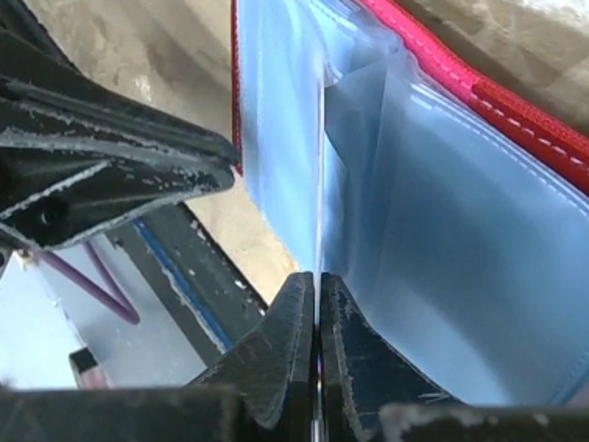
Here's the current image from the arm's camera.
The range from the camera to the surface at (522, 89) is 12.1 cm.
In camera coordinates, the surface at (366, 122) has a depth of 14.1 cm.
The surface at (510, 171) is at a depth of 11.6 cm.
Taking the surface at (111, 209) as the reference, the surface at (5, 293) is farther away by 243.9 cm.
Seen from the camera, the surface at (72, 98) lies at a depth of 17.9 cm.
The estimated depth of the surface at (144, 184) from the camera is 19.6 cm.
